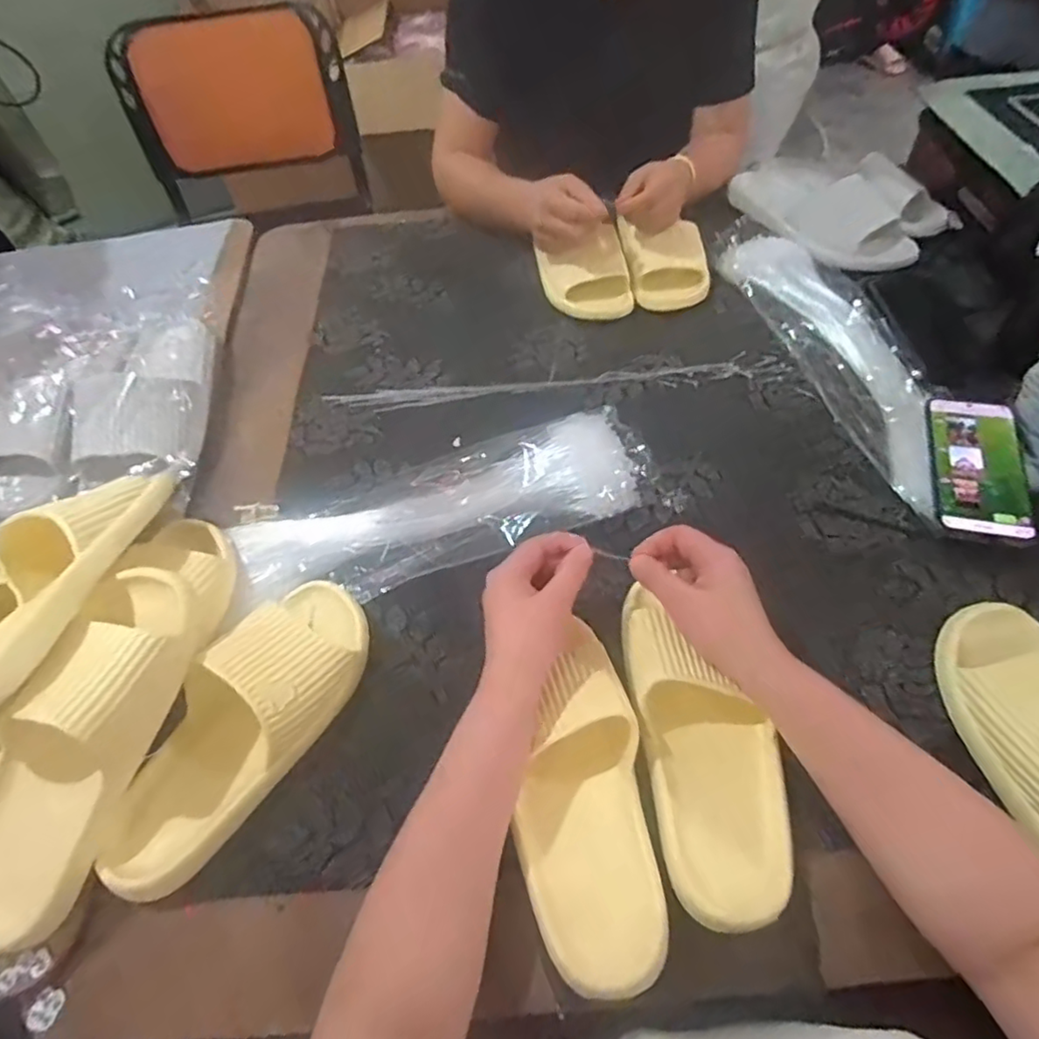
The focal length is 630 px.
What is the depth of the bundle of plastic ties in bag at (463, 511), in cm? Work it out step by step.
Edge pixels: (236, 592), (643, 454)
Actual size across the view ≈ 41.2 cm
Size in pixels = √((643 − 236)² + (592 − 454)²) = 430 px
Distance = focal length × actual size / size in pixels = 630 × 41.2 / 430 = 60.4 cm
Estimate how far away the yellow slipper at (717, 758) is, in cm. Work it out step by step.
Edge pixels: (637, 583), (708, 929)
Actual size across the view ≈ 25.4 cm
Size in pixels = √((708 − 637)² + (929 − 583)²) = 353 px
Distance = focal length × actual size / size in pixels = 630 × 25.4 / 353 = 45.3 cm
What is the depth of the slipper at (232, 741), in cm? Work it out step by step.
Edge pixels: (351, 595), (97, 878)
Actual size across the view ≈ 28.7 cm
Size in pixels = √((351 − 97)² + (878 − 595)²) = 380 px
Distance = focal length × actual size / size in pixels = 630 × 28.7 / 380 = 47.6 cm
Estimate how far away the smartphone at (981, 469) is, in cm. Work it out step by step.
Edge pixels: (971, 402), (987, 536)
Actual size across the view ≈ 12.3 cm
Size in pixels = √((987 − 971)² + (536 − 402)²) = 135 px
Distance = focal length × actual size / size in pixels = 630 × 12.3 / 135 = 57.4 cm
